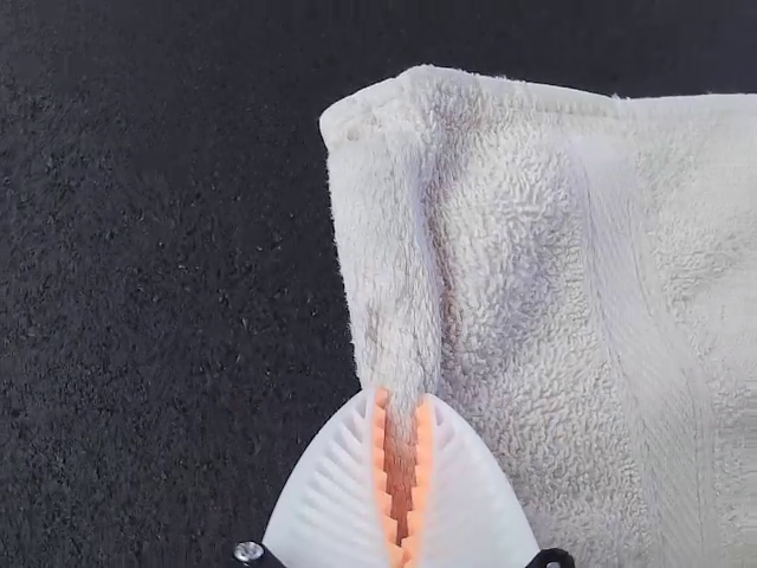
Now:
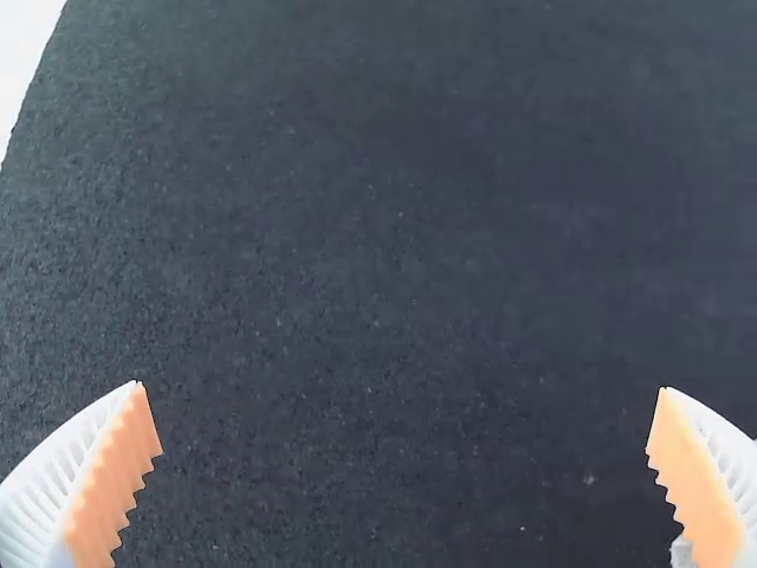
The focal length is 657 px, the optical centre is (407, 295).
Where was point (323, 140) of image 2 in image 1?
[96, 165]
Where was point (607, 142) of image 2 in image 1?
[628, 78]
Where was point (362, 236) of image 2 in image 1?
[177, 381]
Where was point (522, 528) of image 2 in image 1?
out of view
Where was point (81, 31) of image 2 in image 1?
out of view
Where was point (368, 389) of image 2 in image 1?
out of view
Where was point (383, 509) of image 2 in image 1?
out of view
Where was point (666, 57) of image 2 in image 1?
out of view
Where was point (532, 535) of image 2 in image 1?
out of view
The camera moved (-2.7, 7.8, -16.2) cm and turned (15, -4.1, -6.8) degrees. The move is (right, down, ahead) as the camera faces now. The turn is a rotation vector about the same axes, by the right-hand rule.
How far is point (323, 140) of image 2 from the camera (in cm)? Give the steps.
Same point in image 1: (96, 165)
Lens distortion: too large to triangulate
Depth ≈ 32.8 cm
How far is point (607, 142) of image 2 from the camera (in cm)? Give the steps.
Same point in image 1: (628, 78)
Lens distortion: too large to triangulate
Depth ≈ 35.1 cm
